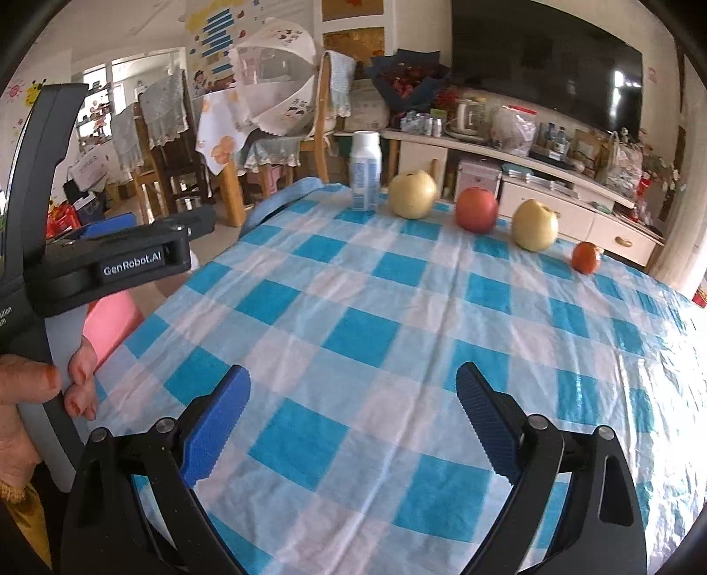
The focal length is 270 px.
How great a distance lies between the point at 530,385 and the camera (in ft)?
0.583

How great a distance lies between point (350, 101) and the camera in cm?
127.9

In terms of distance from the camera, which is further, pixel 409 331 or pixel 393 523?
pixel 409 331

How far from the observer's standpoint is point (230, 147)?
1.095 metres

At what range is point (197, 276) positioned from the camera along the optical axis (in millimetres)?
293

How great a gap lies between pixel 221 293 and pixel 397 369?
199 millimetres

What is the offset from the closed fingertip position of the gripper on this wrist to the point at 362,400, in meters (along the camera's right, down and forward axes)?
(0.003, 0.039, 0.051)

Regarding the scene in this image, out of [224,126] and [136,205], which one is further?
[136,205]

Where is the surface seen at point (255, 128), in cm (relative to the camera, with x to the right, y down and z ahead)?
(-52.2, -84.6, 115.7)

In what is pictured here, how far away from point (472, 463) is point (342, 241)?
28.7 centimetres

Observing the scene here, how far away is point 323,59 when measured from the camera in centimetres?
92.1

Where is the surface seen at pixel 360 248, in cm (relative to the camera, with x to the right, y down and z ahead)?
(0.6, -5.4, 33.2)

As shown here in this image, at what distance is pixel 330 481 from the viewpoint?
0.135 metres

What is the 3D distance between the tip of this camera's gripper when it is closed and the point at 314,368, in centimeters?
8.2

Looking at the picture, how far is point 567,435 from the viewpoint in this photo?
0.056 m

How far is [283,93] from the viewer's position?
113.1 centimetres

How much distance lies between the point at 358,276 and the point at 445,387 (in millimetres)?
149

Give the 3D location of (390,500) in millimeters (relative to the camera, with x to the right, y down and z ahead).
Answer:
(21, 122, 124)

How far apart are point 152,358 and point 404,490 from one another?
238mm

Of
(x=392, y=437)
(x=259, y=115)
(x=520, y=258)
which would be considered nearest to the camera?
(x=392, y=437)

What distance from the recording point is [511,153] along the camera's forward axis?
3.341 ft

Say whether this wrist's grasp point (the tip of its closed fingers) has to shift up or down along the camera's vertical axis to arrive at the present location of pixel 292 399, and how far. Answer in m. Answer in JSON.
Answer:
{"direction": "down", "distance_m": 0.039}

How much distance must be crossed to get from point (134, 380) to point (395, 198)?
404 millimetres

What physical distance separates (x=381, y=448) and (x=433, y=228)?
12.10 inches

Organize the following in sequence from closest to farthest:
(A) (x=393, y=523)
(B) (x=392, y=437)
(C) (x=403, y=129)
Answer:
1. (A) (x=393, y=523)
2. (B) (x=392, y=437)
3. (C) (x=403, y=129)

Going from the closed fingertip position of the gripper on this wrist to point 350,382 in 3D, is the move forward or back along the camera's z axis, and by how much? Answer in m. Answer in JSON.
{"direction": "forward", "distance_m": 0.062}

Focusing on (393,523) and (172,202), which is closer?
(393,523)
